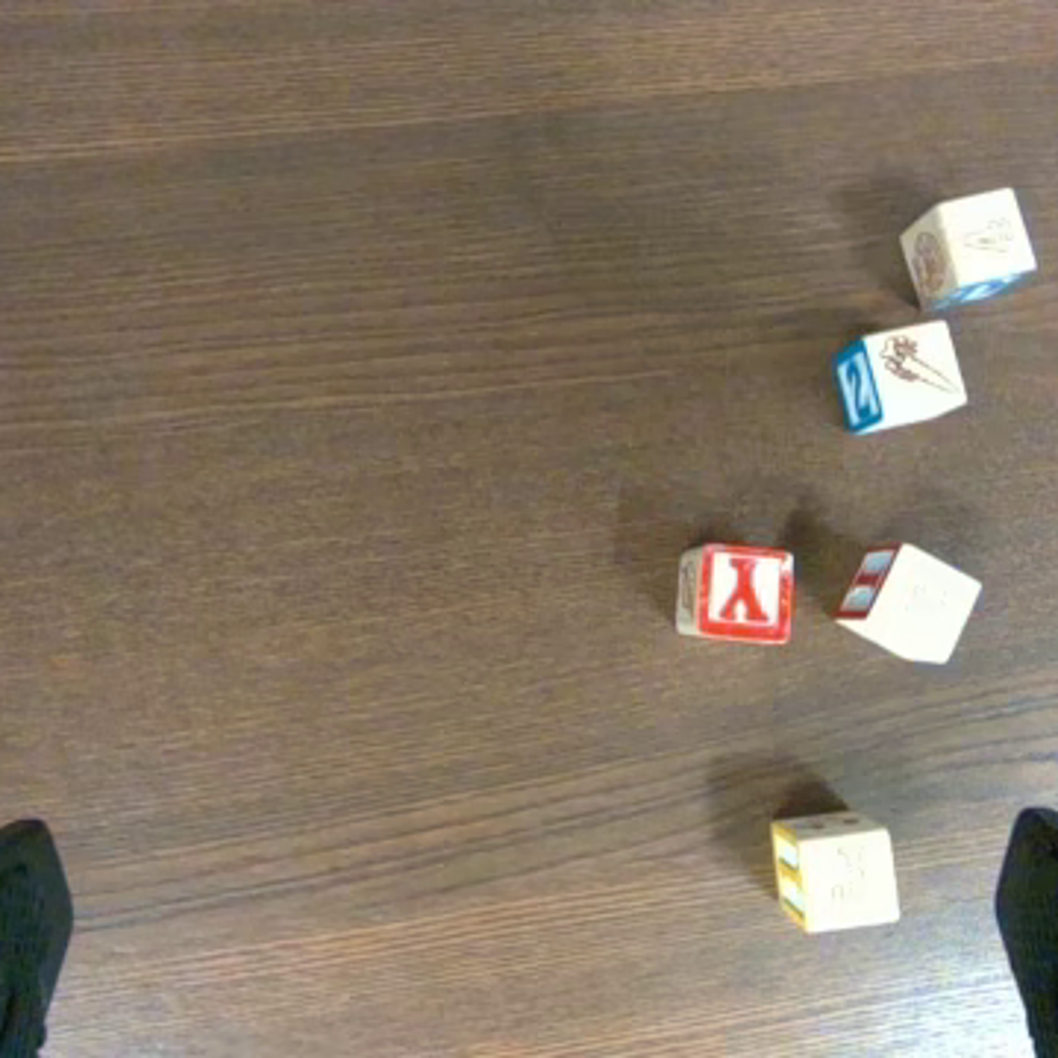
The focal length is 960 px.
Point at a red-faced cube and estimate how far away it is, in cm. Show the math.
Location: (736, 577)
Edges: (732, 638), (739, 547)
Apparent size = √((739 - 732)² + (638 - 547)²) = 91 px
True size ≈ 3.0 cm
Depth = focal length · true size / apparent size = 960 · 3.0 / 91 = 31.6 cm
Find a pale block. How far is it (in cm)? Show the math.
Location: (906, 606)
Edges: (857, 577), (962, 629)
Apparent size = √((962 - 857)² + (629 - 577)²) = 117 px
True size ≈ 3.8 cm
Depth = focal length · true size / apparent size = 960 · 3.8 / 117 = 31.2 cm
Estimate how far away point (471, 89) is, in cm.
35.5
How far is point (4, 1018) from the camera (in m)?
0.084
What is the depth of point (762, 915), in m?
0.334
